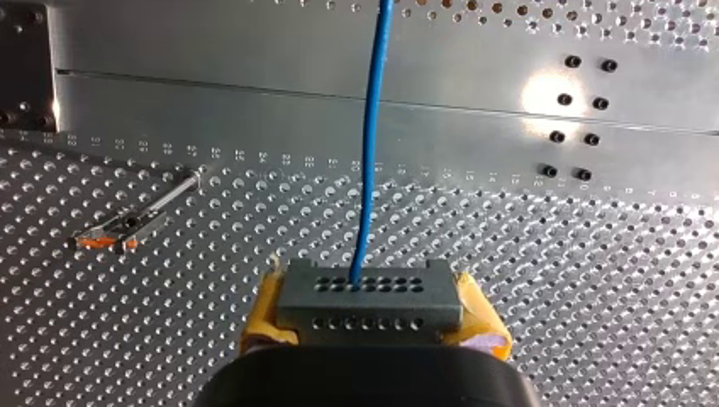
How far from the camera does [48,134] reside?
0.429 meters

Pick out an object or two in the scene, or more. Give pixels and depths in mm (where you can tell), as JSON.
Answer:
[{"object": "grey connector", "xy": [370, 294]}, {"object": "orange-tipped clip", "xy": [109, 236], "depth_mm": 297}, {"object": "blue cable", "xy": [368, 153]}]

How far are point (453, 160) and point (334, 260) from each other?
13.9 centimetres

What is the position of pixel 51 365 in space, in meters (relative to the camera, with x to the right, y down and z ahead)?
(-0.301, 0.143, 0.497)

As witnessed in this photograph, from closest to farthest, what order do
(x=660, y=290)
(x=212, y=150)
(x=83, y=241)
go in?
1. (x=83, y=241)
2. (x=212, y=150)
3. (x=660, y=290)

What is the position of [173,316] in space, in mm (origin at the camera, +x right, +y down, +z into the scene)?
(-177, 92, 482)

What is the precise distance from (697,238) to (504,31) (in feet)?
0.848

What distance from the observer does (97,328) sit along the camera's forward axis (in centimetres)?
48.6

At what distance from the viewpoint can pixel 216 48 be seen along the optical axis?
41.0cm

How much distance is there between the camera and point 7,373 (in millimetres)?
499

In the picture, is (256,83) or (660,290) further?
(660,290)

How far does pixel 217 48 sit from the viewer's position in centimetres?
41.0

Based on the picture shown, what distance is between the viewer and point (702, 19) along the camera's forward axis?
40.6cm

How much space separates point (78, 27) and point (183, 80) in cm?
8.8

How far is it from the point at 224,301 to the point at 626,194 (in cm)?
37.4

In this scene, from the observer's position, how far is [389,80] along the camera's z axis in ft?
1.372

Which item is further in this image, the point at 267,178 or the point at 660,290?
the point at 660,290

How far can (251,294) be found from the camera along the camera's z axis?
475 mm
